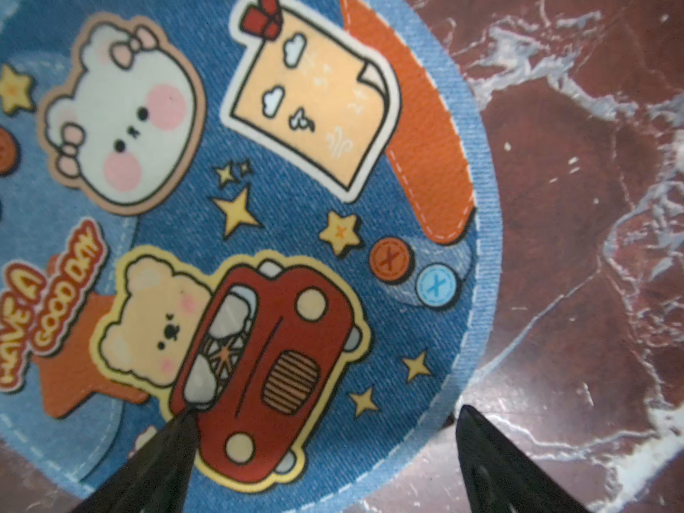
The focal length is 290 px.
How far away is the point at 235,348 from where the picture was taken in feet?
0.303

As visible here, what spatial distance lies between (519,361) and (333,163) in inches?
3.47

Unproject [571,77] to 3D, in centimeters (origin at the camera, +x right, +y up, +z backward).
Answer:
(7.0, 5.1, -9.1)

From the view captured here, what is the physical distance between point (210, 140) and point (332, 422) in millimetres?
93

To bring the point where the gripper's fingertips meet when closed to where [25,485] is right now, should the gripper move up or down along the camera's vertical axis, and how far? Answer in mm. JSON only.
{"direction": "down", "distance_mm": 26}

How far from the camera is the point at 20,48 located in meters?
0.078

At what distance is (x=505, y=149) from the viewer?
0.093 meters

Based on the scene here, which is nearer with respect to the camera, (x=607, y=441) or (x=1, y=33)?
(x=1, y=33)

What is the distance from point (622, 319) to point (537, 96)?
0.245 ft

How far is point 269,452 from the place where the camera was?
97 mm

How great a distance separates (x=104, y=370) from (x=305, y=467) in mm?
74

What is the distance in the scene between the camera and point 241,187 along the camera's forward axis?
0.086m

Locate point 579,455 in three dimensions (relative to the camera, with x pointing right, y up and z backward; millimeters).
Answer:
(84, -66, -107)

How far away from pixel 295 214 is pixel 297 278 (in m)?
0.019

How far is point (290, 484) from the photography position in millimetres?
99

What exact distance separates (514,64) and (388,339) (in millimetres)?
88

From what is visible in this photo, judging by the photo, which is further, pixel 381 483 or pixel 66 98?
pixel 381 483

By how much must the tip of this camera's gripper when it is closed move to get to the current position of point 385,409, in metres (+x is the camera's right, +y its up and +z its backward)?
(0.020, 0.002, -0.003)

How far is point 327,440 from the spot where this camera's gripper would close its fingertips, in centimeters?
0.9

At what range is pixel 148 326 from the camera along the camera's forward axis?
0.090 meters

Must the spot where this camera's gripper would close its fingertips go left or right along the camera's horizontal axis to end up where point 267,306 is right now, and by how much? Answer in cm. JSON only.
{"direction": "left", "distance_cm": 1.9}

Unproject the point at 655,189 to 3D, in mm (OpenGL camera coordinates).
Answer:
(100, 20, -97)

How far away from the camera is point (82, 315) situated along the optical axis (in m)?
0.088

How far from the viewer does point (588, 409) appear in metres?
0.105
